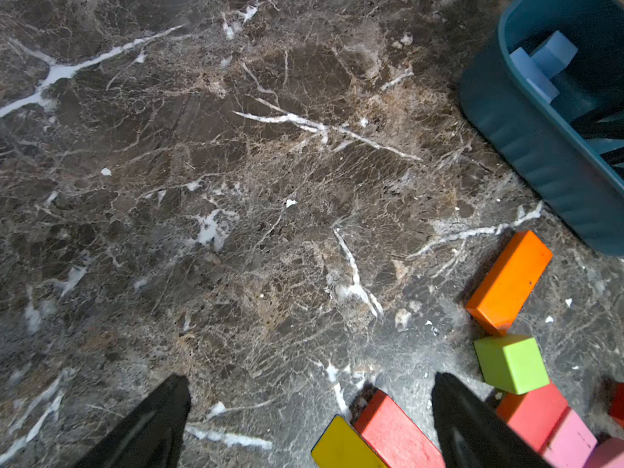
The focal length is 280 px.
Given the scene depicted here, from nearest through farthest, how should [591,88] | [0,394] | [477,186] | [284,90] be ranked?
[0,394], [284,90], [477,186], [591,88]

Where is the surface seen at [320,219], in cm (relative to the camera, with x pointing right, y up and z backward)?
(0.6, 1.1, -22.8)

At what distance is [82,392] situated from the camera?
174 mm

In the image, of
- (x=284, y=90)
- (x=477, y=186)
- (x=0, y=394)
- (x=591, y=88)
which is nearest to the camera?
(x=0, y=394)

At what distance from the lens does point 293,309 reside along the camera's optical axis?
8.28 inches

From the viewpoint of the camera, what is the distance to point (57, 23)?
0.217 metres

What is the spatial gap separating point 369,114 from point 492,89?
0.101 m

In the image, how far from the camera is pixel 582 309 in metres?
0.262

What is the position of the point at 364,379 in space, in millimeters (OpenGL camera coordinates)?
(38, -98, -211)

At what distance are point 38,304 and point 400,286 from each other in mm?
248

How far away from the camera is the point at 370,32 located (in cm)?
28.0

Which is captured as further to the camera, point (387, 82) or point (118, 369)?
point (387, 82)

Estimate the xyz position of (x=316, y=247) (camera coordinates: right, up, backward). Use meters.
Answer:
(0.003, -0.009, -0.223)

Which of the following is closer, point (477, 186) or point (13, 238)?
point (13, 238)

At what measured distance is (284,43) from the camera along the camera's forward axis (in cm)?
25.7

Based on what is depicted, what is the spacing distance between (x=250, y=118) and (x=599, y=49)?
1.152 ft

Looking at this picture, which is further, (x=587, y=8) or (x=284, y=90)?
(x=587, y=8)

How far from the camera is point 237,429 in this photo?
0.615 ft

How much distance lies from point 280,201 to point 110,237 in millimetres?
121

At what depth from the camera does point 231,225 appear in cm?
21.3

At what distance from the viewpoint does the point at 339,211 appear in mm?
234

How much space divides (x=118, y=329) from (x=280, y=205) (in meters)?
0.134

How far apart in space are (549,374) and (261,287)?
245 millimetres
